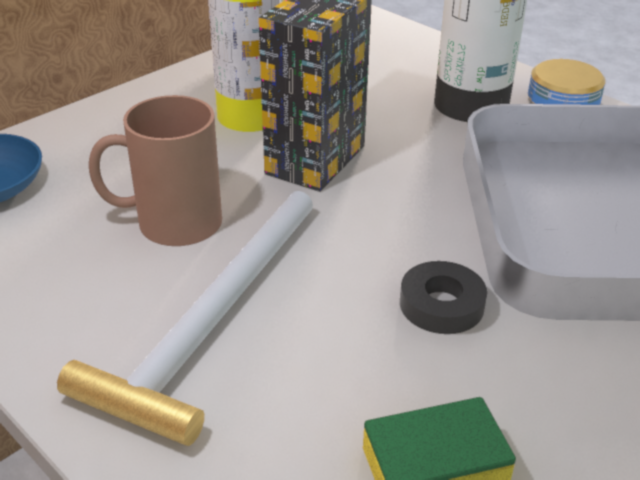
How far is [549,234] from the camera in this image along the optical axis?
31.00 inches

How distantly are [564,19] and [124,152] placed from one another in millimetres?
2234

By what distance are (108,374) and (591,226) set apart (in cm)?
46.5

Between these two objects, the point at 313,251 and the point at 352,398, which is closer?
the point at 352,398

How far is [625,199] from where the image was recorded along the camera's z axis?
0.834m

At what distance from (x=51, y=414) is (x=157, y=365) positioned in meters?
0.084

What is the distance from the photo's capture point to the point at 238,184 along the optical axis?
2.800 feet

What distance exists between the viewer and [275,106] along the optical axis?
810 millimetres

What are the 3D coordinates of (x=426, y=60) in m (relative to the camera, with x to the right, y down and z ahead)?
(0.137, -0.231, 1.082)

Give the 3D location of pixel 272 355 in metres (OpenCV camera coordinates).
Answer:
(-0.038, 0.091, 0.664)

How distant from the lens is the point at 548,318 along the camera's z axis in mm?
700

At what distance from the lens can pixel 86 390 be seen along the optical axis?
1.986 feet

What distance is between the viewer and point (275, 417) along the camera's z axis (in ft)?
2.017

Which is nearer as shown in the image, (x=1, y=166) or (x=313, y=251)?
(x=313, y=251)

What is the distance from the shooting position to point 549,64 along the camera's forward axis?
3.273 feet

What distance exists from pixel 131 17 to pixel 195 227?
513 mm

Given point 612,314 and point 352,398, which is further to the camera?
point 612,314

